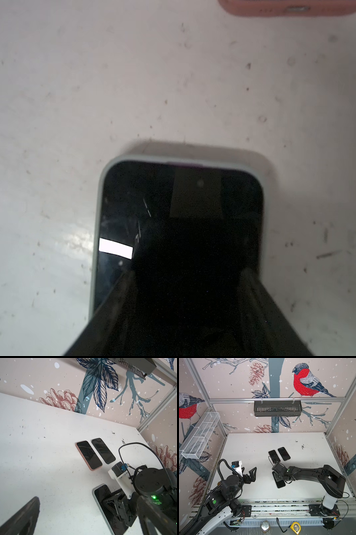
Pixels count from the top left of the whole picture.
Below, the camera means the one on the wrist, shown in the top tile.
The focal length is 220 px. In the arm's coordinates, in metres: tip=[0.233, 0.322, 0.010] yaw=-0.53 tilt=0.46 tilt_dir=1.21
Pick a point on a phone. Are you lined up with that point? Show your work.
Phone: at (181, 194)
Going straight down, the gripper lands at: (185, 281)
Error right in the image ≈ -0.001 m
Error up in the image ≈ 0.034 m
Image right, in the arm's axes = (cos(yaw), sin(yaw)) = (cos(-0.53), sin(-0.53)) = (0.863, -0.506)
Image up, in the arm's axes = (-sin(yaw), cos(yaw)) = (0.506, 0.863)
Move = error right × image right + error up × image up = -0.001 × (0.863, -0.506) + 0.034 × (0.506, 0.863) = (0.016, 0.030) m
Target = tip + move = (0.233, 0.322) + (0.016, 0.030) = (0.249, 0.352) m
Distance to move = √(0.016² + 0.030²) = 0.034 m
Lined up (within 0.02 m)? 0.034 ≥ 0.02, so no
